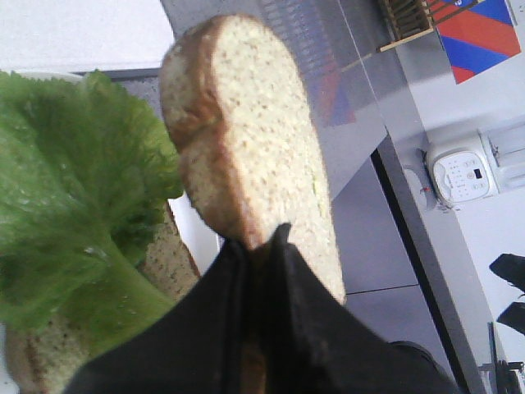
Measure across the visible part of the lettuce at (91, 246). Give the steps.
Actual span ≈ 13.2 cm
Opposite edges: (91, 73), (91, 345)
Span in pixels = 345 - 73 = 272 px
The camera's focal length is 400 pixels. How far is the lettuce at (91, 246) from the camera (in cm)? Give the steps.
Depth = focal length × actual span / span in pixels = 400 × 13.2 / 272 = 19.4 cm
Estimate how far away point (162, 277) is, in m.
0.238
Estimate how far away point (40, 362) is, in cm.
16.9
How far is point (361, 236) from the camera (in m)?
1.158
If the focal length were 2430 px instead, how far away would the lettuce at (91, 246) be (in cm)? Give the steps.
Depth = focal length × actual span / span in pixels = 2430 × 13.2 / 272 = 117.9 cm
